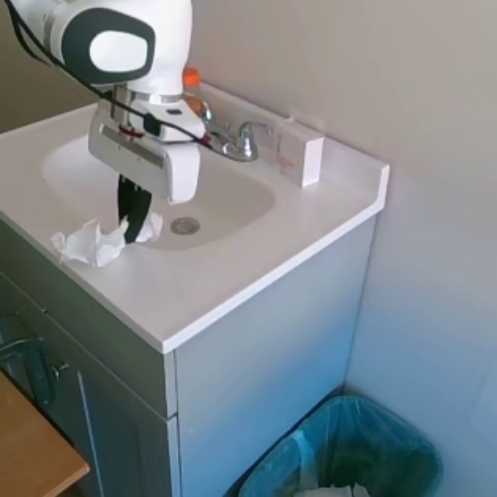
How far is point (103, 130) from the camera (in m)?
0.85
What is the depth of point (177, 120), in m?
0.75
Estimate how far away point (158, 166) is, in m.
0.77
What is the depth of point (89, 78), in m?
0.69
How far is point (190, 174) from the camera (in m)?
0.77
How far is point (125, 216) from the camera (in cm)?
85.9
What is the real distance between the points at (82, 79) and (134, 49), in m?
0.07
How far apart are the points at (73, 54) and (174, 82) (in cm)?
13.9
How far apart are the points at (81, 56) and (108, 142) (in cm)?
18.8
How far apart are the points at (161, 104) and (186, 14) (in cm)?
11.1
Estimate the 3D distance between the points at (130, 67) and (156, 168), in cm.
13.2
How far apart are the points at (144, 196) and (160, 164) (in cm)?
7.6
